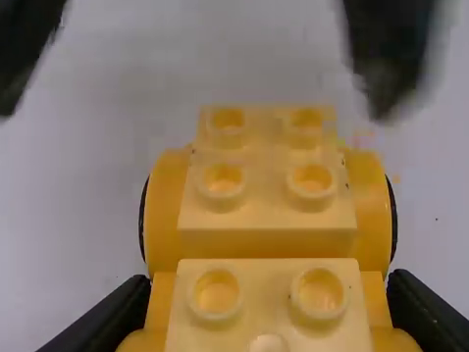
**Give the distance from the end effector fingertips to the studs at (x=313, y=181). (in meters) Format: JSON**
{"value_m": 0.035}

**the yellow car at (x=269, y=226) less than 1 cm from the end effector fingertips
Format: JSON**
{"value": false}

